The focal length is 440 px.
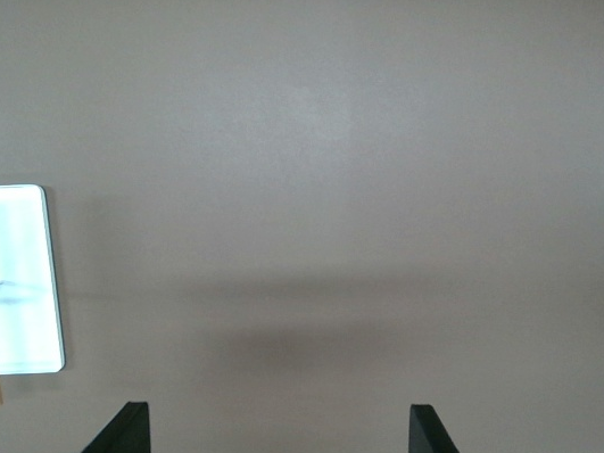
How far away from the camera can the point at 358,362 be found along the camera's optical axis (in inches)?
22.16

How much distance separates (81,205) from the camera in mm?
548

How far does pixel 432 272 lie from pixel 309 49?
1.014 ft

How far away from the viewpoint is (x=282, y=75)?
53.1cm

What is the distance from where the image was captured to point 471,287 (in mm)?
552

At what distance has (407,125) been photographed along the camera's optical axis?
534 mm

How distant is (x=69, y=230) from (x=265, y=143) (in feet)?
0.875

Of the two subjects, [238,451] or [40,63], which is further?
[238,451]

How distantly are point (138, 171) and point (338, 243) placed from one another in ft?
0.855

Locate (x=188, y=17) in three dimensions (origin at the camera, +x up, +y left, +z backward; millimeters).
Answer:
(244, 133, -526)

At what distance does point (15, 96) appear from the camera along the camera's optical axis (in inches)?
21.16

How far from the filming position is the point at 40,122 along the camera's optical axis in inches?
21.26

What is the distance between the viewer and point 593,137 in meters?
0.532

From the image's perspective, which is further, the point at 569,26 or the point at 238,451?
the point at 238,451

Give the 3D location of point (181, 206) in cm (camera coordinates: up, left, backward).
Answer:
(2.4, 14.8, -54.7)

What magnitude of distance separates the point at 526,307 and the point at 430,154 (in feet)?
0.764

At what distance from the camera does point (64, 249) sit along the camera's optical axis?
55.4cm

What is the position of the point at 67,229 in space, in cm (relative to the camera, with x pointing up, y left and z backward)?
(-0.4, 29.2, -55.2)

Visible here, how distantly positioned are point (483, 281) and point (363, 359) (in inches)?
7.19

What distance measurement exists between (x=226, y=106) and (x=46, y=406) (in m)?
0.458

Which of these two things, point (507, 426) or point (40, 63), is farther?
point (507, 426)
